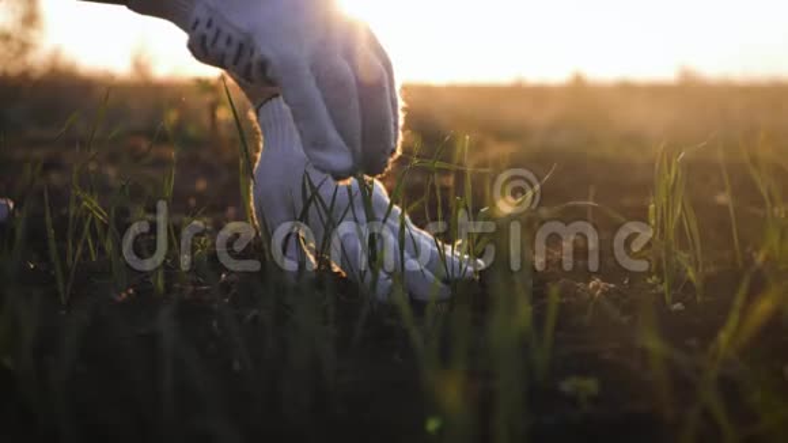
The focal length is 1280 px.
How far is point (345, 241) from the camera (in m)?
0.911
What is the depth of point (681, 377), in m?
0.766
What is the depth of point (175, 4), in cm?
88.5
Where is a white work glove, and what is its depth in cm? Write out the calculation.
Pixel: (345, 218)
Opposite edges: (261, 158), (449, 294)
Size in pixels = sqrt((449 - 261)**2 + (294 - 158)**2) = 232 px
Real size ~ 17.0 cm
Distance = focal length * real size / size in pixels = 1280 * 17.0 / 232 = 93.8 cm
